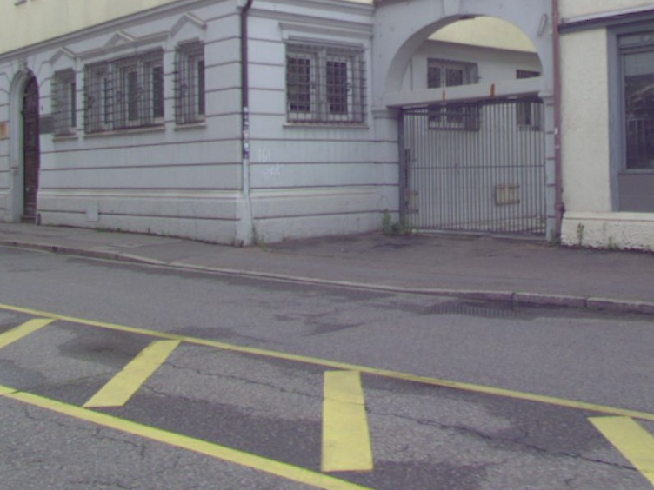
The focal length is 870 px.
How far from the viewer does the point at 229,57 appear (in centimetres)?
1564

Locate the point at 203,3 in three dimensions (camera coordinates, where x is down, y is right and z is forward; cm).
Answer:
(-439, -229, 1602)

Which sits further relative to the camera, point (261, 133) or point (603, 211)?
point (261, 133)

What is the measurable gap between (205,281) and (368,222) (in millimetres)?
5485

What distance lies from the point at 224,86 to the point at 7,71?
10804 millimetres

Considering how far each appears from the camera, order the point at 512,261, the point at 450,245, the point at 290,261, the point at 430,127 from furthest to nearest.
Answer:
1. the point at 430,127
2. the point at 450,245
3. the point at 290,261
4. the point at 512,261

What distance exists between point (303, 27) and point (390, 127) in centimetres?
268

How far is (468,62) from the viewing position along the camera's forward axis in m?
19.1

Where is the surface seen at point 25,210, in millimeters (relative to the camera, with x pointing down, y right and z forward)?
(-948, -8028, 24052)

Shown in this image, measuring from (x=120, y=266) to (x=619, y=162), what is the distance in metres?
8.37

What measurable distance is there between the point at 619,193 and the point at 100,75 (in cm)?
1211

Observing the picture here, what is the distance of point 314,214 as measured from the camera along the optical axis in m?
16.5

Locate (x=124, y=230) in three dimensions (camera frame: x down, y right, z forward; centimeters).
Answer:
(-32, -421, 1876)

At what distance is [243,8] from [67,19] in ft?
23.4

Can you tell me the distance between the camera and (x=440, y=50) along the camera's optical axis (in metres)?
18.6

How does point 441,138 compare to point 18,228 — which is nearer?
point 441,138

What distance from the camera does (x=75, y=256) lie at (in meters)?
16.2

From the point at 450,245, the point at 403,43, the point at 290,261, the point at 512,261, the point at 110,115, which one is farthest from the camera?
the point at 110,115

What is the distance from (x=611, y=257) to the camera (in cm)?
1305

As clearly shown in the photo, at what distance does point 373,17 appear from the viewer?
17.2 metres

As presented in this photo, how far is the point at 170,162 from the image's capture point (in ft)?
57.1

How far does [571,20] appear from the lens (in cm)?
1363

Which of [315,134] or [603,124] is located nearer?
[603,124]
